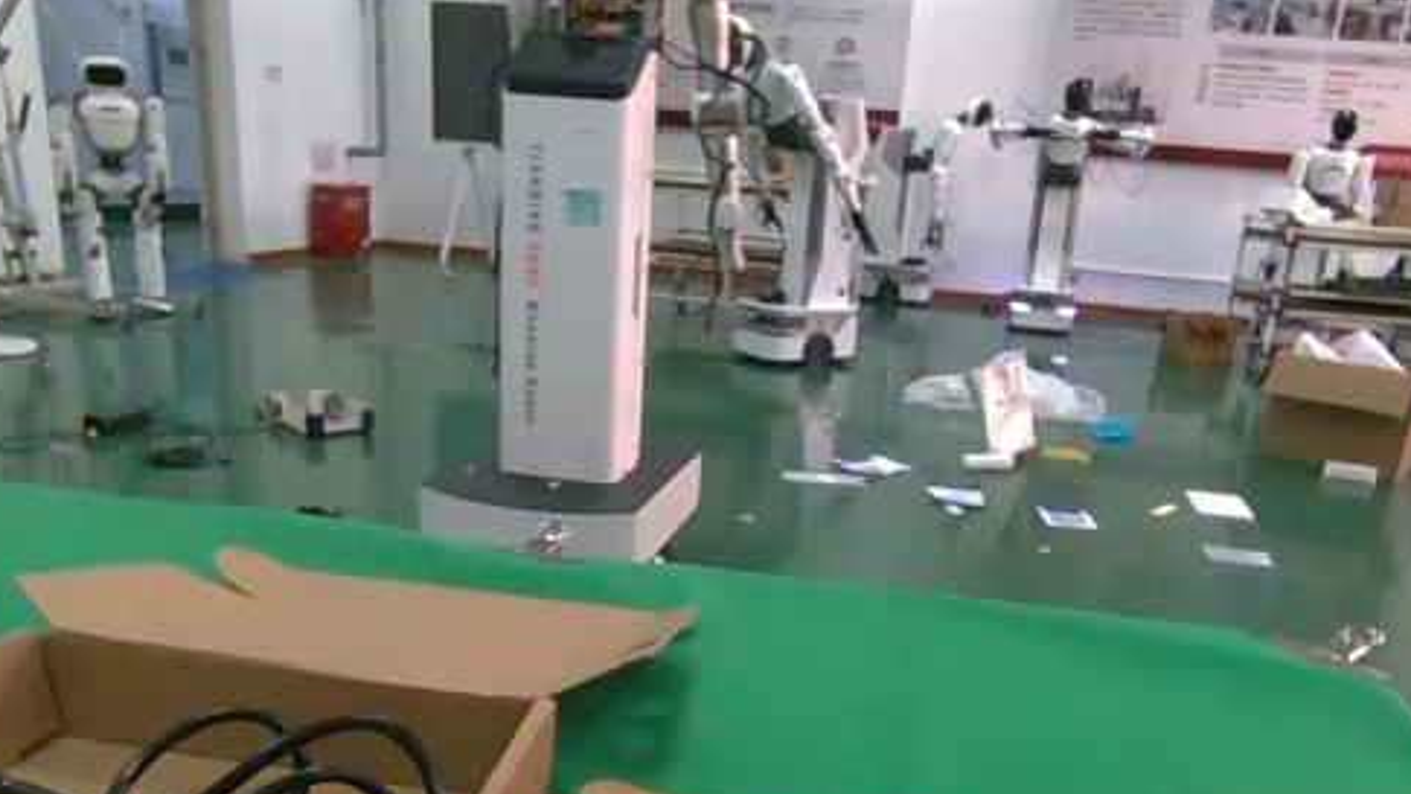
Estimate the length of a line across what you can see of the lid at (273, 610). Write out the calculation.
Physical size ≈ 31.3 cm
Opposite edges: (25, 577), (642, 659)
Size in pixels = √((642 − 25)² + (659 − 577)²) = 622 px
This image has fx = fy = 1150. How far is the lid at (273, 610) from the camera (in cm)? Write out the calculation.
Distance from the camera = focal length × physical size / size in pixels = 1150 × 31.3 / 622 = 57.9 cm
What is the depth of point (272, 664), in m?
0.505
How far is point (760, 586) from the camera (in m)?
0.777
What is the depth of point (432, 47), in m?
6.590
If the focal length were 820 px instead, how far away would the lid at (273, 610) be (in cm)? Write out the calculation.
Distance from the camera = focal length × physical size / size in pixels = 820 × 31.3 / 622 = 41.3 cm
